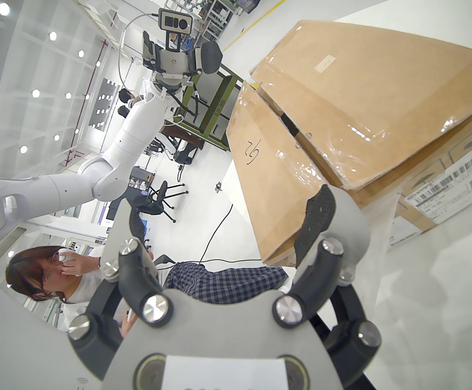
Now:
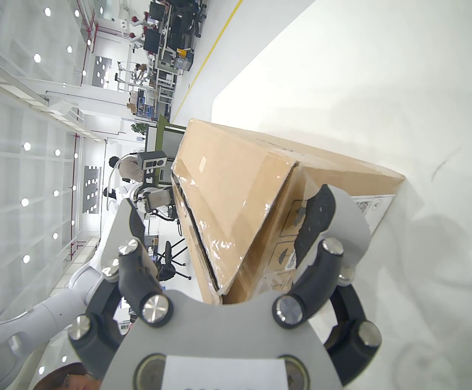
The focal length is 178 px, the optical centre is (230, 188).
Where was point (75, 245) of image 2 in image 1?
[73, 154]
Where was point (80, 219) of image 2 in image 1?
[85, 130]
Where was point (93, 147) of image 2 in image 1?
[118, 62]
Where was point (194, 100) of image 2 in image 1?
[241, 48]
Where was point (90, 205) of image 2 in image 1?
[98, 120]
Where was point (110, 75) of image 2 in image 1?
out of view
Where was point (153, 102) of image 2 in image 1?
[196, 34]
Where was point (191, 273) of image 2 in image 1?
[177, 218]
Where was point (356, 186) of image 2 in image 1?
out of view
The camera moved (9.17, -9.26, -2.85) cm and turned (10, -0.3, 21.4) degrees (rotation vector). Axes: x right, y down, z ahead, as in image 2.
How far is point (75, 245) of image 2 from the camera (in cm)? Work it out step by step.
In image 1: (73, 154)
Lens distortion: too large to triangulate
Depth: about 524.5 cm
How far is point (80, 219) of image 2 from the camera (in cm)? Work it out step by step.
In image 1: (85, 130)
Lens distortion: too large to triangulate
Depth: about 530.0 cm
